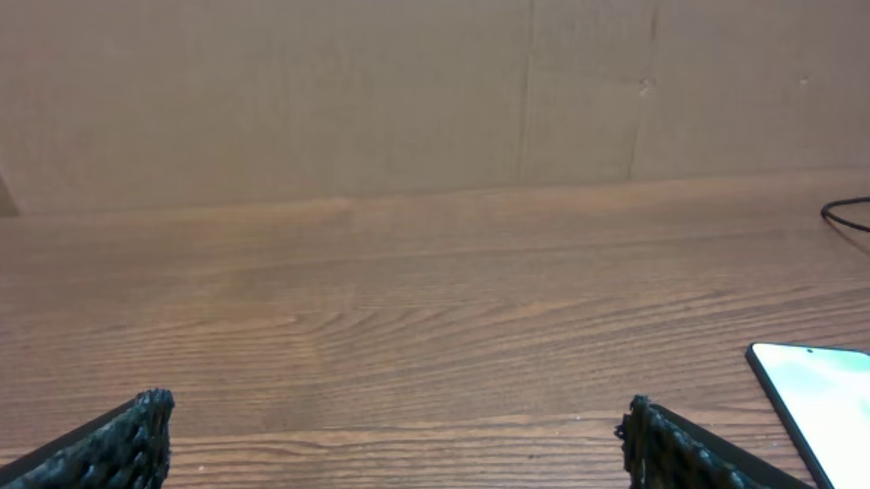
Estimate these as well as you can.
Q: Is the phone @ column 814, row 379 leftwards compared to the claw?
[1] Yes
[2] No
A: [2]
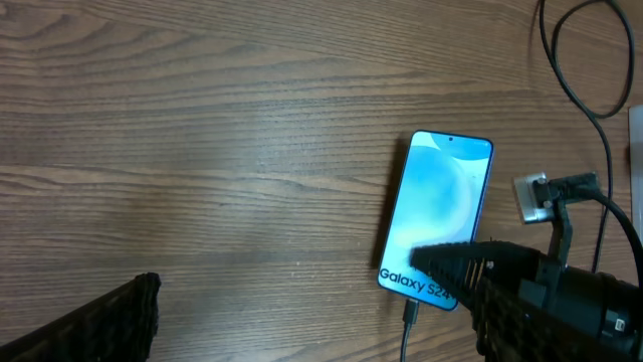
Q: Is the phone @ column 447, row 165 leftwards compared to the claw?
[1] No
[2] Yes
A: [1]
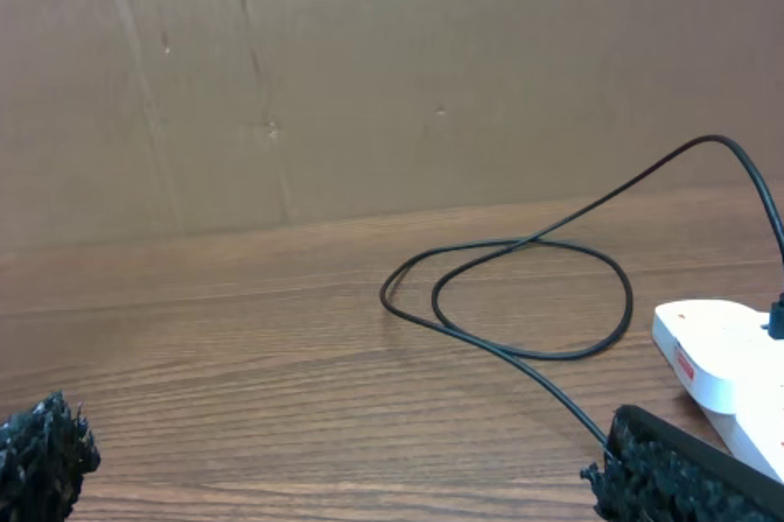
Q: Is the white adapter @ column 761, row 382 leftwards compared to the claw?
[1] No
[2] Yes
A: [1]
